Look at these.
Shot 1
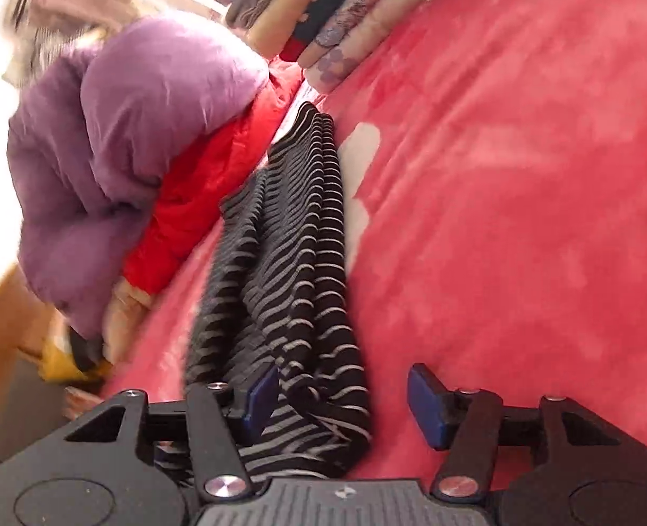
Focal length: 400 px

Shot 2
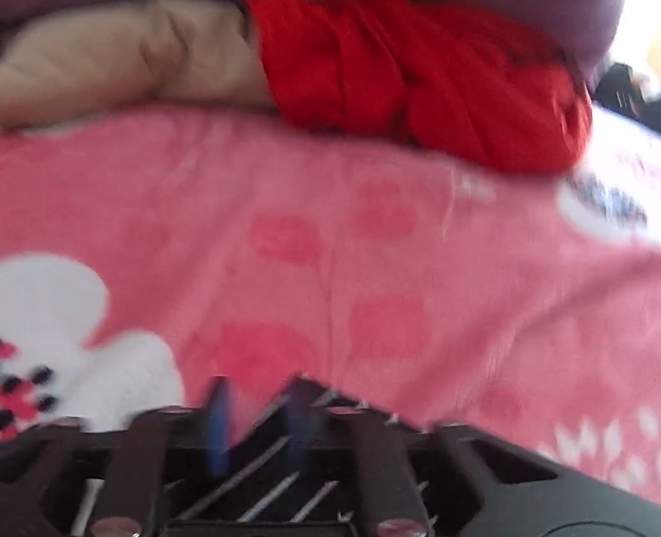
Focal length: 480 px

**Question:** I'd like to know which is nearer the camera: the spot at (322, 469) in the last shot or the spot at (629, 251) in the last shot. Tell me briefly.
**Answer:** I'd say the spot at (322, 469) in the last shot.

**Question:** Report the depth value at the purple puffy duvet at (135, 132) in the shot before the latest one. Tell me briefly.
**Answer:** Approximately 0.662 m.

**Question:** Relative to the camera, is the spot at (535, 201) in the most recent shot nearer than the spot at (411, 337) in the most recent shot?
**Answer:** no

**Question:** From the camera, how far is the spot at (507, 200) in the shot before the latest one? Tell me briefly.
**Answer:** Its depth is about 0.150 m.

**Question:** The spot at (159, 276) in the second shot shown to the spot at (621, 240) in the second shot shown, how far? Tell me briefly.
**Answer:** Looks like 0.350 m.

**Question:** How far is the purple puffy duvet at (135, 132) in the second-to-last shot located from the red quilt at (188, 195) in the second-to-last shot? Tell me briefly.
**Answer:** Looks like 0.167 m.

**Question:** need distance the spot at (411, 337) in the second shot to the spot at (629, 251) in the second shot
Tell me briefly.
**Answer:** My estimate is 0.226 m.

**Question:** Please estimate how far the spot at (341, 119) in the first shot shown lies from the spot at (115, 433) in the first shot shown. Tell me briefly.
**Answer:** 0.371 m

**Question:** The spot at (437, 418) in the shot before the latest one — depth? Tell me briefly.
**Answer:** The spot at (437, 418) in the shot before the latest one sits about 0.092 m away.

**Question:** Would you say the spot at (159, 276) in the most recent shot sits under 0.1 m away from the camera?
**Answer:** no

